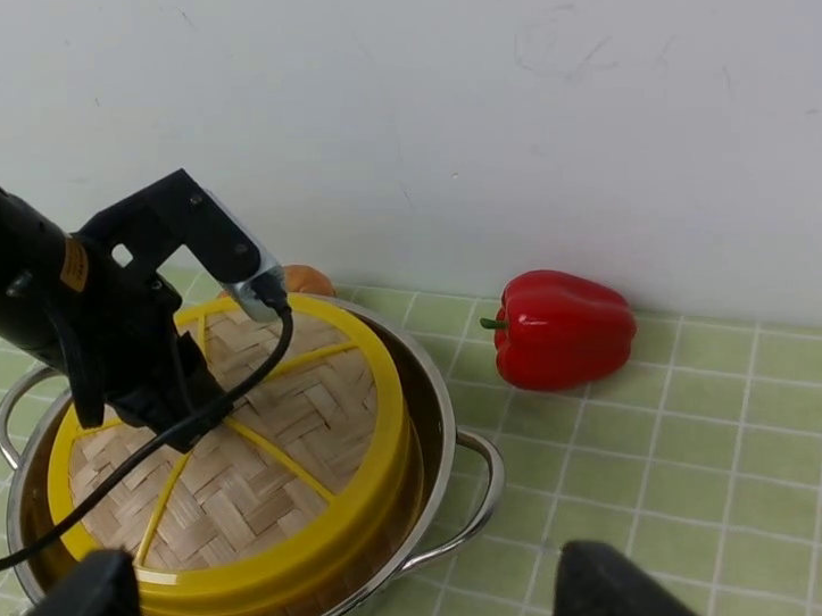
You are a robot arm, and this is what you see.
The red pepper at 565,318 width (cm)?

To fit around the red pepper at 565,318, the fingers should spread 8.9 cm.

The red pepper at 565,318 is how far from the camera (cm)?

The camera sees the red pepper at 565,318 at a depth of 65.4 cm.

